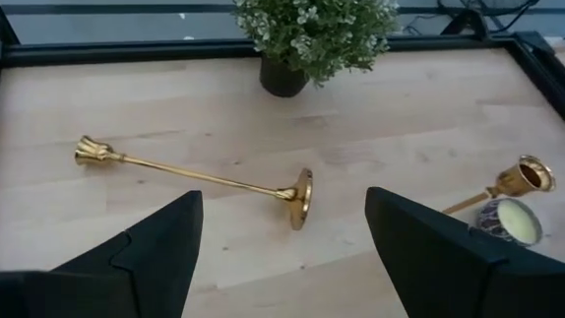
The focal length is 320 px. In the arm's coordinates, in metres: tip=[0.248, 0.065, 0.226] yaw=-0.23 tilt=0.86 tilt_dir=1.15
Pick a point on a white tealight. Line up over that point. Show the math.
White tealight: at (518, 221)
Going straight down, the gripper lands at: (209, 274)
Gap right in the image ≈ 0.365 m
Gap up in the image ≈ 0.064 m
Image right, in the arm's axes = (cos(yaw), sin(yaw)) = (cos(-0.23), sin(-0.23)) = (0.974, -0.228)
Image up, in the arm's axes = (-sin(yaw), cos(yaw)) = (0.228, 0.974)
Move = gap right × image right + gap up × image up = 0.365 × (0.974, -0.228) + 0.064 × (0.228, 0.974) = (0.370, -0.021) m
New position = tip + move = (0.248, 0.065) + (0.370, -0.021) = (0.618, 0.044) m
Distance to move = √(0.370² + (-0.021)²) = 0.371 m
Lined up before moving (within 0.02 m)? 0.371 ≥ 0.02, so no
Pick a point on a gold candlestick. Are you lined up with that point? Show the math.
Gold candlestick: at (95, 152)
Going straight down, the gripper lands at: (209, 274)
Gap right in the image ≈ -0.130 m
Gap up in the image ≈ 0.116 m
Image right, in the arm's axes = (cos(yaw), sin(yaw)) = (cos(-0.23), sin(-0.23)) = (0.974, -0.228)
Image up, in the arm's axes = (-sin(yaw), cos(yaw)) = (0.228, 0.974)
Move = gap right × image right + gap up × image up = -0.130 × (0.974, -0.228) + 0.116 × (0.228, 0.974) = (-0.100, 0.143) m
New position = tip + move = (0.248, 0.065) + (-0.100, 0.143) = (0.148, 0.208) m
Distance to move = √((-0.100)² + 0.143²) = 0.174 m
Lined up (within 0.02 m)? 0.174 ≥ 0.02, so no
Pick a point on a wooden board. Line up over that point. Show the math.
Wooden board: at (414, 127)
Going straight down, the gripper lands at: (209, 274)
Gap right in the image ≈ 0.289 m
Gap up in the image ≈ 0.209 m
Image right, in the arm's axes = (cos(yaw), sin(yaw)) = (cos(-0.23), sin(-0.23)) = (0.974, -0.228)
Image up, in the arm's axes = (-sin(yaw), cos(yaw)) = (0.228, 0.974)
Move = gap right × image right + gap up × image up = 0.289 × (0.974, -0.228) + 0.209 × (0.228, 0.974) = (0.329, 0.138) m
New position = tip + move = (0.248, 0.065) + (0.329, 0.138) = (0.577, 0.203) m
Distance to move = √(0.329² + 0.138²) = 0.357 m
Lined up before moving (within 0.02 m)? 0.357 ≥ 0.02, so no
